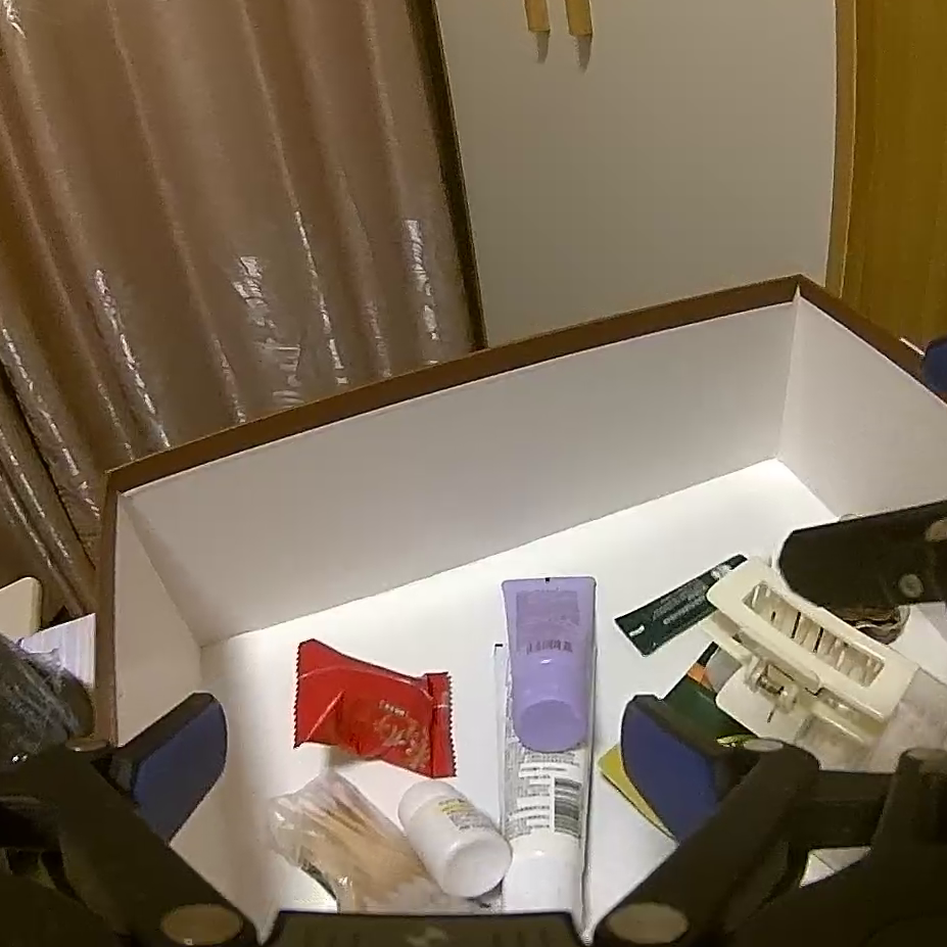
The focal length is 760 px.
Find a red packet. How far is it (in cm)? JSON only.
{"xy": [371, 713], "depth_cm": 29.6}
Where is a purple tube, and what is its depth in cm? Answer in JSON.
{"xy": [550, 677], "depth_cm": 28.1}
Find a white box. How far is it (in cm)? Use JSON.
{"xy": [279, 524], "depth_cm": 33.6}
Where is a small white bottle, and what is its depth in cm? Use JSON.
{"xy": [455, 836], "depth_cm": 24.3}
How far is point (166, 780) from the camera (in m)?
0.109
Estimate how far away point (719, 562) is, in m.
0.362
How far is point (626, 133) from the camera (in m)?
0.680
